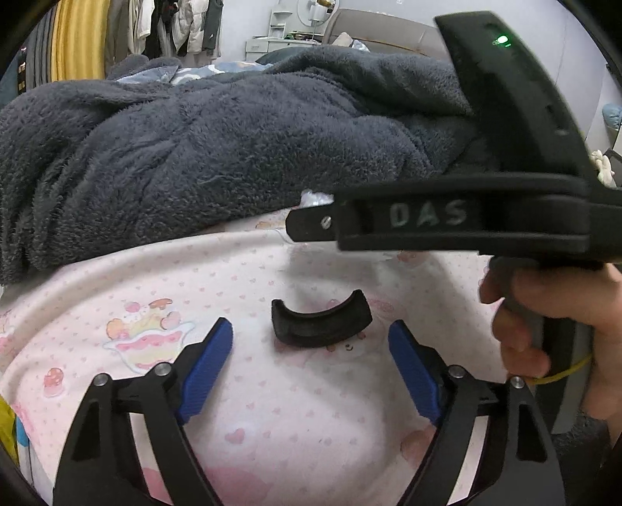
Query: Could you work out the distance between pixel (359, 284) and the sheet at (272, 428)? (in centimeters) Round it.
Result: 11 cm
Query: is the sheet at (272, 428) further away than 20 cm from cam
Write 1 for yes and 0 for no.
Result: 0
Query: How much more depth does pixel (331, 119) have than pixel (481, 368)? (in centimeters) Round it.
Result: 7 cm
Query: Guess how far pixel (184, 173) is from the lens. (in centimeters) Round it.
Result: 14 cm
